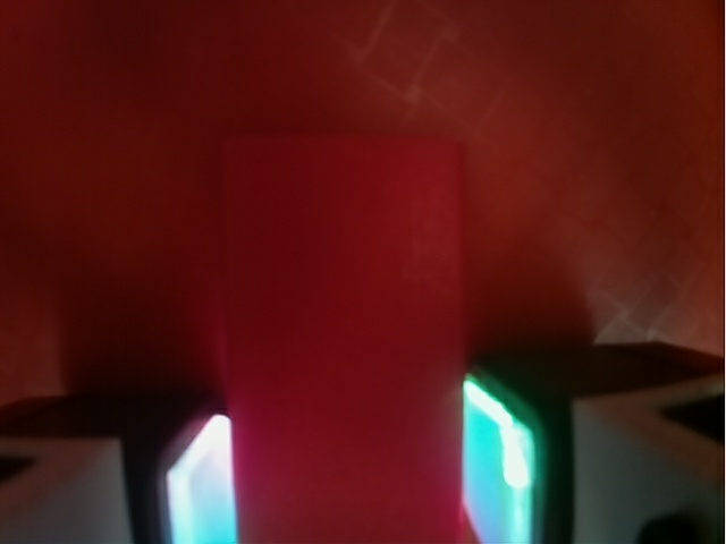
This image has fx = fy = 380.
How far does the camera sit from the spot at (154, 349)? [cm] Number only.

6.6

So how far away from us is the spot at (522, 213) in this picture? [cm] Number only.

6.5

How long would a straight line from the spot at (571, 194) to the spot at (64, 244) be? [cm] Number only.

9.0

distance from camera to the spot at (64, 244)? [cm] Number only.

6.2

